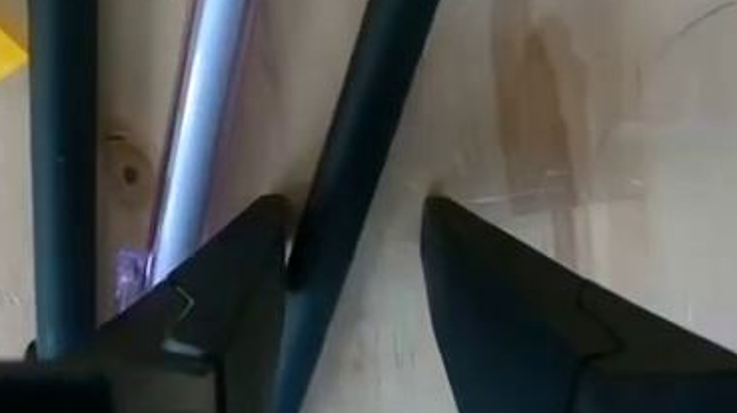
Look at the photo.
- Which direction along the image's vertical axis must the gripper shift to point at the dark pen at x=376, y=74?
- Up
